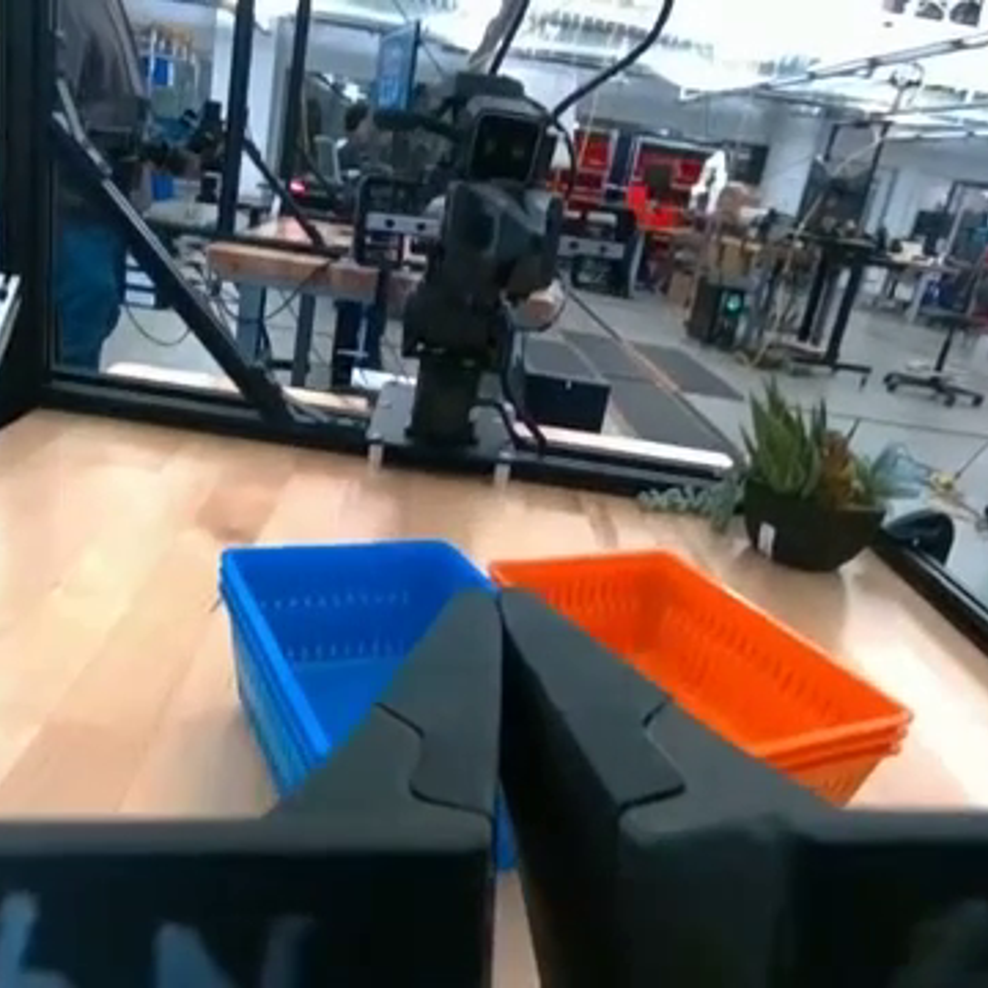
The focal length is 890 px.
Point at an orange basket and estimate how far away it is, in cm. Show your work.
Pixel: (758, 684)
Edge pixels: (568, 557), (876, 762)
Size in the image = sqrt((876 - 568)^2 + (762 - 557)^2) = 370 px
Physical size: about 16.0 cm
Distance from the camera = focal length * physical size / size in the image = 890 * 16.0 / 370 = 38.5 cm
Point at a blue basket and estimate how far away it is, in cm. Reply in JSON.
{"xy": [333, 605], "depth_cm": 42.1}
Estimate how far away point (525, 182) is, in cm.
59.6
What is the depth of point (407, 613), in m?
0.445
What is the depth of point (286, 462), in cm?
72.6
